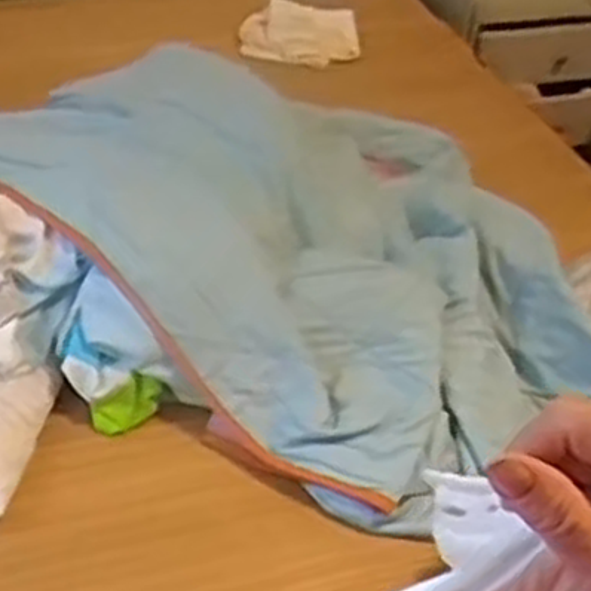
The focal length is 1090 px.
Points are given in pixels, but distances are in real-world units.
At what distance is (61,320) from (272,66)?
3.502 feet

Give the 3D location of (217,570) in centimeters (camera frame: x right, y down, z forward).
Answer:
(-8.8, 31.1, 120.4)

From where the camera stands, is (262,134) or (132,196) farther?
(262,134)

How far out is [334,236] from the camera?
4.797 ft

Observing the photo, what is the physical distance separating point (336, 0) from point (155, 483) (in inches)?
51.43

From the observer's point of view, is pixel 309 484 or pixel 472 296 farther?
pixel 472 296

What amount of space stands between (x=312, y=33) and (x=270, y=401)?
115.9 cm

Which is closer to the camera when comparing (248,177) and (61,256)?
(61,256)

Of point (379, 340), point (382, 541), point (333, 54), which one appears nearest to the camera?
point (382, 541)

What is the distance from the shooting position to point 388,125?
1.779 m

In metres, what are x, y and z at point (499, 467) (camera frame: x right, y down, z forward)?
(0.067, 0.057, 0.359)

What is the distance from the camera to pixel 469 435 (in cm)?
132.6

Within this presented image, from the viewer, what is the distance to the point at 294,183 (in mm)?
1485

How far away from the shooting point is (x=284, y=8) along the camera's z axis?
225.5 cm

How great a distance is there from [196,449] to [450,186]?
0.604 m

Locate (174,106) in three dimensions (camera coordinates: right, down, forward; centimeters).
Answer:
(-17.8, -27.7, 161.2)

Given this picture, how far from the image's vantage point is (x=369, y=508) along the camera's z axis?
1237mm

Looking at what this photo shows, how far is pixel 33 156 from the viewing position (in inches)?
56.56

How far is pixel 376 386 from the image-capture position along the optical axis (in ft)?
4.418

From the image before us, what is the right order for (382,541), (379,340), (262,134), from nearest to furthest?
(382,541) < (379,340) < (262,134)

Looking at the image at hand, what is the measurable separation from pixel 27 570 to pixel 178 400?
278 millimetres

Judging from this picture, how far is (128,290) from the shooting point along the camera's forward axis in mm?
1321

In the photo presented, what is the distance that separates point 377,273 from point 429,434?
0.239 m
